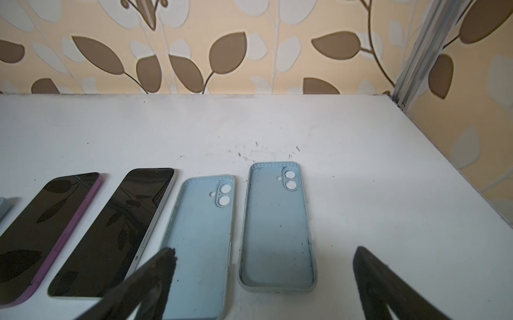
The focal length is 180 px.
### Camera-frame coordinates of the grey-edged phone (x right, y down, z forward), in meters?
[-0.164, 0.078, 0.201]

